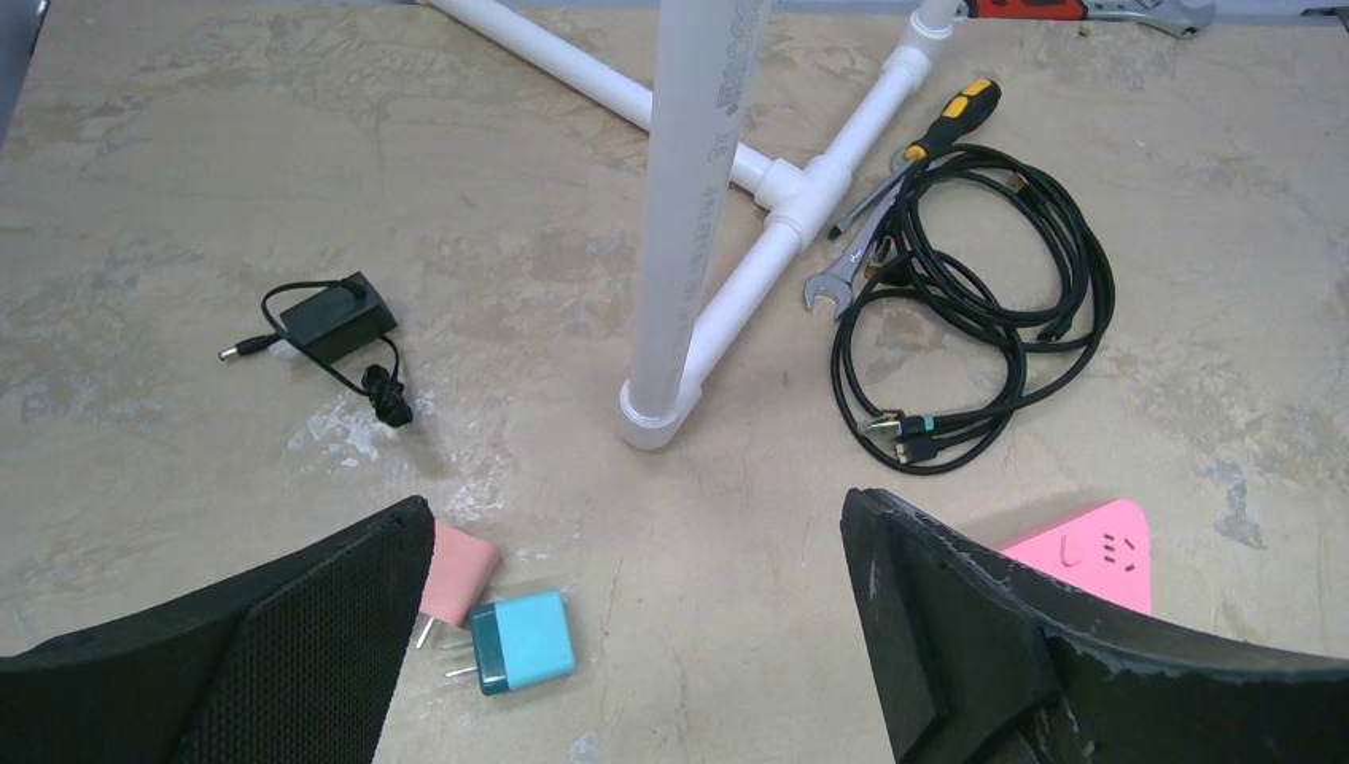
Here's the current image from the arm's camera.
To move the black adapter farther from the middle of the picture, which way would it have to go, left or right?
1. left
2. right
1. left
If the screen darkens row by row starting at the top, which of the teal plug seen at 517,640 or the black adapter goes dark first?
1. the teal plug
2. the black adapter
2. the black adapter
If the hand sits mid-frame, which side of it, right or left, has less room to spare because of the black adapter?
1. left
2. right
1. left
